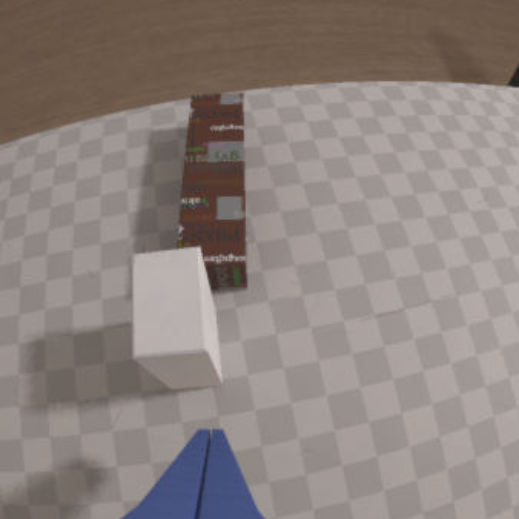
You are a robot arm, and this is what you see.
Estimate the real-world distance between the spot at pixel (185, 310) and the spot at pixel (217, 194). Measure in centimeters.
8
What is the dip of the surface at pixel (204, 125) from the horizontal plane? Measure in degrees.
0
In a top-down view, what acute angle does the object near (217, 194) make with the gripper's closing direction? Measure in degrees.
89
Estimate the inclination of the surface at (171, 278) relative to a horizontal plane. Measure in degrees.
0
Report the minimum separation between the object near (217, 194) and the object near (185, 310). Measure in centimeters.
1
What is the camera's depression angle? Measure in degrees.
63
